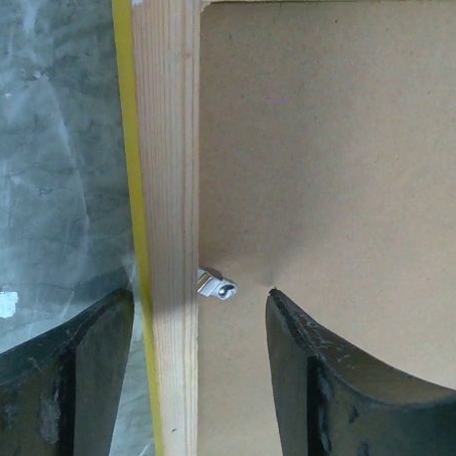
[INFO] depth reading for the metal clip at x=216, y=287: 156 mm
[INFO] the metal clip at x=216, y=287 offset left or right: Right: 7 mm
